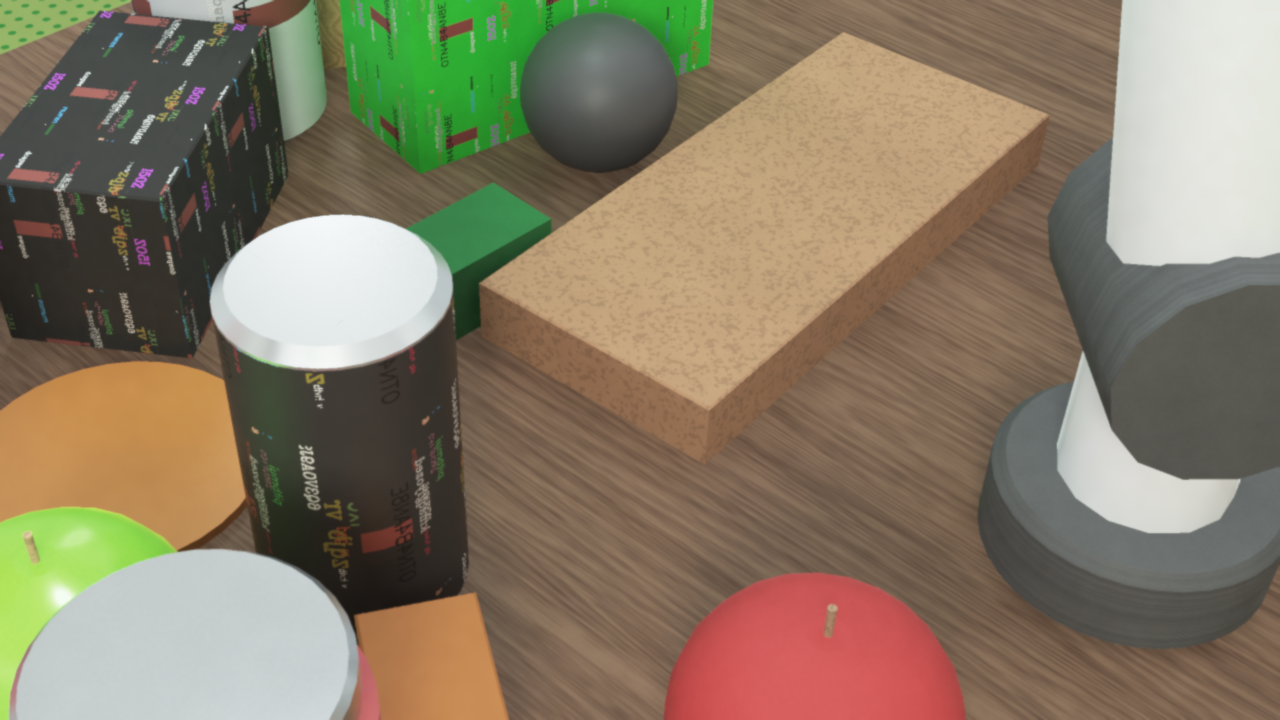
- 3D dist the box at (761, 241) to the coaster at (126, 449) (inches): 9.6
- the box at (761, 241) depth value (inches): 24.5
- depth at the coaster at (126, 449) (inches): 22.0
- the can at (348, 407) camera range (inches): 17.1
